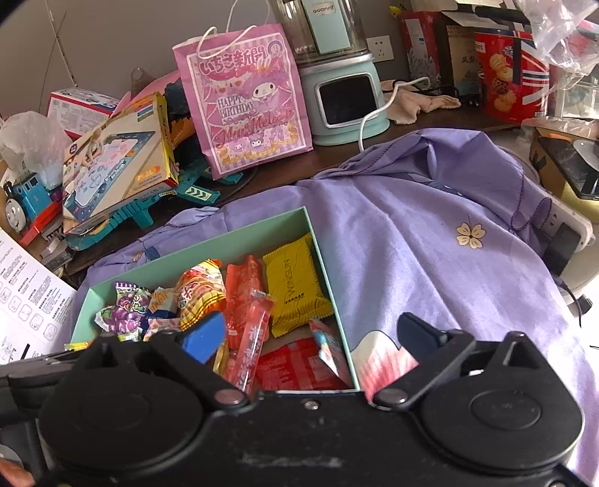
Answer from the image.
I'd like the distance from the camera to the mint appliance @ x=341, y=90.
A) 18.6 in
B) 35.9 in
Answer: A) 18.6 in
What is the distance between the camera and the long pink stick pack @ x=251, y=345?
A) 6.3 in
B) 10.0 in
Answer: B) 10.0 in
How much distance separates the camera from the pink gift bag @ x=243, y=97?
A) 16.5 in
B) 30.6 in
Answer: A) 16.5 in
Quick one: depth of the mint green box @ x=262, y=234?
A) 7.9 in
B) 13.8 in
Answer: B) 13.8 in
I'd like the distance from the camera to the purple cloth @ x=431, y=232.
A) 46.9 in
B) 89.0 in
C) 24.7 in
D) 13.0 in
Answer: D) 13.0 in
